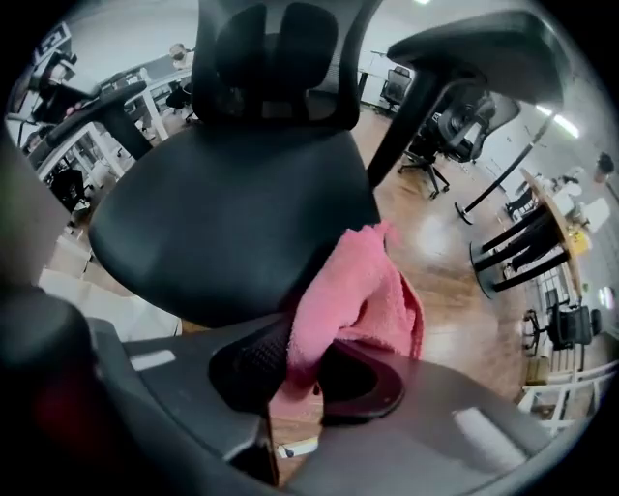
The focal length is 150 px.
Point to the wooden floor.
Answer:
(446, 243)

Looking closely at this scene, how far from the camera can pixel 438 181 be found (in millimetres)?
1185

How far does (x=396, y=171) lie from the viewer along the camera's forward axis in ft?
3.630

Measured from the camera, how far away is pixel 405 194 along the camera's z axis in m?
1.035

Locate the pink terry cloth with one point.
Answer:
[355,290]

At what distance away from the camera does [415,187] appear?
109.0 cm

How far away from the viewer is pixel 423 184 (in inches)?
44.45

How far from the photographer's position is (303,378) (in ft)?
0.245

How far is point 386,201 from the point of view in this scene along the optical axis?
38.03 inches

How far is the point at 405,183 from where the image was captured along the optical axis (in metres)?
1.079
